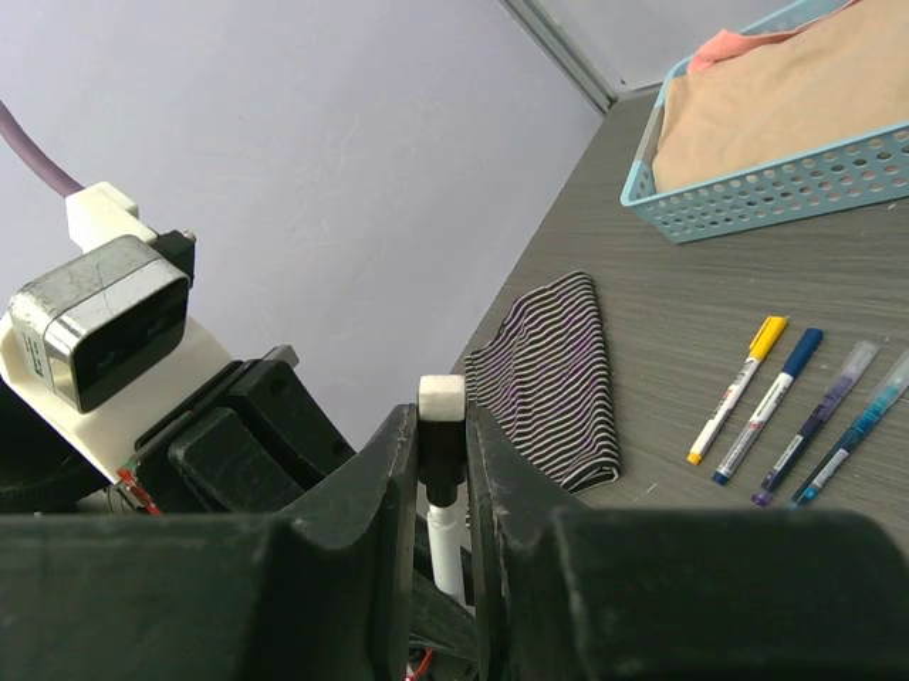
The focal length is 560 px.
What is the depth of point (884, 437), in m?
0.363
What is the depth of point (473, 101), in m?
0.823
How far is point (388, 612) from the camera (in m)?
0.073
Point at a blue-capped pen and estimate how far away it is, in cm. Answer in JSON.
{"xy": [895, 383], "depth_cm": 36.9}
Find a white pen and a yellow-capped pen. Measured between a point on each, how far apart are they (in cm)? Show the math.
White pen: at (813, 336), depth ≈ 42.5 cm
Yellow-capped pen: at (771, 329), depth ≈ 45.3 cm
Gap across the image ≈ 1.7 cm
Depth gap = 45.3 − 42.5 = 2.8 cm
Total distance = √(gap across the image² + depth gap²) = √(1.7² + 2.8²) = 3.3 cm
